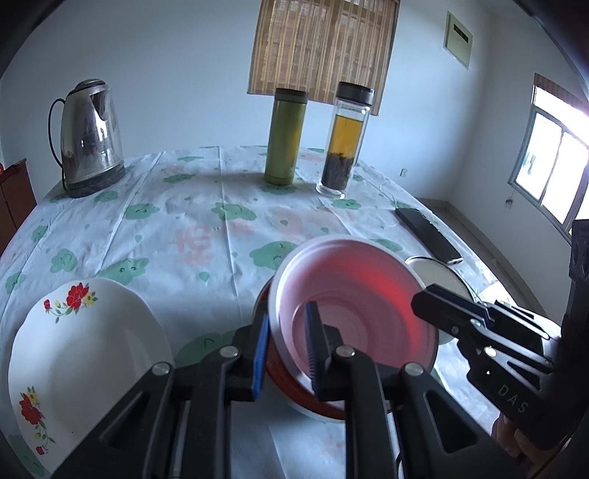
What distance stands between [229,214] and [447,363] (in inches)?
13.52

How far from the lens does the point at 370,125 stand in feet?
5.740

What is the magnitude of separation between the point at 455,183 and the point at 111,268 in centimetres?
364.1

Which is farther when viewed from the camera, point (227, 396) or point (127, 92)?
point (127, 92)

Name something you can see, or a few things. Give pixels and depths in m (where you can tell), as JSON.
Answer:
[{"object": "steel kettle", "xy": [90, 136]}, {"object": "green flask", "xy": [285, 136], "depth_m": 0.368}, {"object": "glass tea bottle", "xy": [344, 142]}, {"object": "white bowl", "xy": [353, 299], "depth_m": 0.172}, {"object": "white flowered plate", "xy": [85, 353]}, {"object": "tablecloth", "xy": [191, 228], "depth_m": 0.282}]

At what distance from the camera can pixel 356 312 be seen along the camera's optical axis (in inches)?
6.73

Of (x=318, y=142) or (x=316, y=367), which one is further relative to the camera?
(x=318, y=142)

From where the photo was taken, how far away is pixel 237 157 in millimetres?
521

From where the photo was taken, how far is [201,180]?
0.396 m

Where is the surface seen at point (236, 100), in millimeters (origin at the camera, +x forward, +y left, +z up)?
(1345, 378, 1103)

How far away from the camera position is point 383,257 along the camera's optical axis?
0.523 ft

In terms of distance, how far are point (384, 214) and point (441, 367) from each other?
0.980 feet

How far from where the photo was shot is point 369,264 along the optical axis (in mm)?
165

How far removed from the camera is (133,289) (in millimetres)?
192

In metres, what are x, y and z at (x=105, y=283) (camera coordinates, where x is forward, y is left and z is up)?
(0.145, 0.156, -0.027)

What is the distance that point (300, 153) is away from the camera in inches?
24.47

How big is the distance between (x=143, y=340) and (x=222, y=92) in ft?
5.568

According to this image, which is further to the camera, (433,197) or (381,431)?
(433,197)
